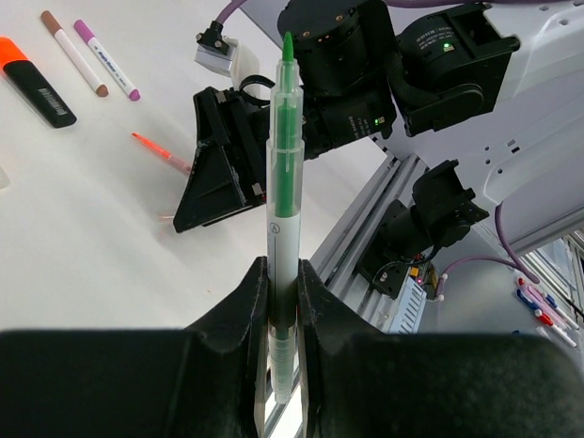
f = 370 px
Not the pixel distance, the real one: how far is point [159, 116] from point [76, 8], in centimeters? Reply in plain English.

The direct distance between point [159, 116] and point [76, 8] works out to 18.1 cm.

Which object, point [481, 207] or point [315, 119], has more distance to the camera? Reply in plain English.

Out of point [481, 207] and point [315, 119], the one further from the camera is point [481, 207].

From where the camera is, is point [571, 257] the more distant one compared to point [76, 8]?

yes

